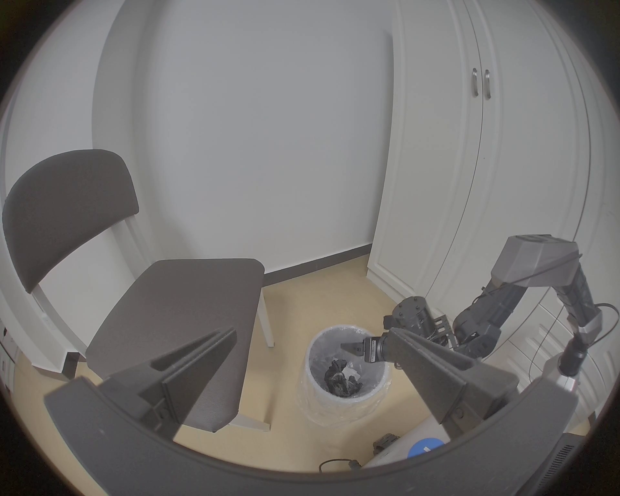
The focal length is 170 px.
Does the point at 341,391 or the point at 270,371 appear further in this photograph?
the point at 270,371

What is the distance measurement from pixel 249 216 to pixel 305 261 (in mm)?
445

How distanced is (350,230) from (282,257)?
0.478 meters

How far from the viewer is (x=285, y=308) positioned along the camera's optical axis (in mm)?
836

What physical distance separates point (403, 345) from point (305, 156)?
0.806 metres

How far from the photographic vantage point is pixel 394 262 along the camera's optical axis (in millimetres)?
810

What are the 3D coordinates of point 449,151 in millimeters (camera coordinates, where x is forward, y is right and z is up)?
(438, 505, 354)

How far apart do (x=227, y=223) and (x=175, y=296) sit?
466 millimetres

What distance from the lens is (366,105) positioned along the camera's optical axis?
69.4 centimetres

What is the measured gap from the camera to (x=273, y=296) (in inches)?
35.36

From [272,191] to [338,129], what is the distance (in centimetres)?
45.1

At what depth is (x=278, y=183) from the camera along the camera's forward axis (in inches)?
28.46

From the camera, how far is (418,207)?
62.9 centimetres

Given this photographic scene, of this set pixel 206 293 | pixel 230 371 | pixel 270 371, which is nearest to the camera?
pixel 230 371

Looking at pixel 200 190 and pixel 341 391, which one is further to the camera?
pixel 200 190

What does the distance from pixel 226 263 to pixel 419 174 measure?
2.553 ft

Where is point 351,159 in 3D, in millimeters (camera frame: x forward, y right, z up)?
(826, 223, 486)

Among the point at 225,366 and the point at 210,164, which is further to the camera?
the point at 210,164

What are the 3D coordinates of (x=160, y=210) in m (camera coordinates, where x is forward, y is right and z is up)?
(0.528, -0.616, 0.159)

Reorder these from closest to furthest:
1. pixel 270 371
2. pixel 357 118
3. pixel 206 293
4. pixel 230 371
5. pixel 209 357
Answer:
pixel 209 357 < pixel 230 371 < pixel 206 293 < pixel 270 371 < pixel 357 118

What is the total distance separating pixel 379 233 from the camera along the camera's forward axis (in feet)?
2.847

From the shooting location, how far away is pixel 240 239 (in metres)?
0.767

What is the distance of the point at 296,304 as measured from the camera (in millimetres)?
857
